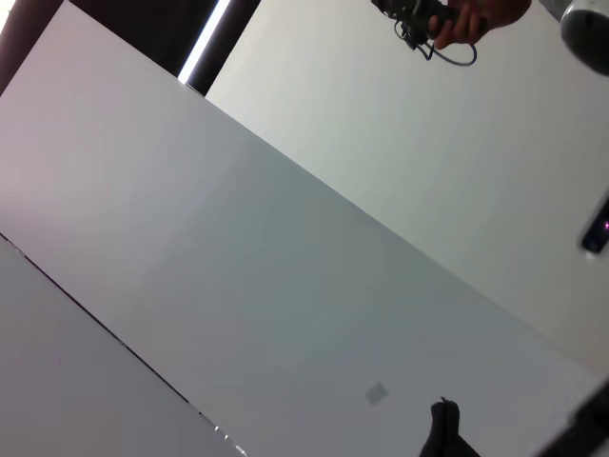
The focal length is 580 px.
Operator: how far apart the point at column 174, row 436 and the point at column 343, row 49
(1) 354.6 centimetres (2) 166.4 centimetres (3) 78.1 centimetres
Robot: (2)
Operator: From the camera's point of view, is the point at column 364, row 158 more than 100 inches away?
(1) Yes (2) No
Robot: (2)
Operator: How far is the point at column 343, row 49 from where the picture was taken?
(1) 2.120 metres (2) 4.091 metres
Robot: (1)
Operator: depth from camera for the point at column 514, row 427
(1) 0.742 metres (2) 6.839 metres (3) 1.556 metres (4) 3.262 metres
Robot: (1)
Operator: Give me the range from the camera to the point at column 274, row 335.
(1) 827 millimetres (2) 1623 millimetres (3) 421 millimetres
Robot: (1)
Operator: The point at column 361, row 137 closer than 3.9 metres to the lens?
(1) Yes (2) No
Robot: (1)
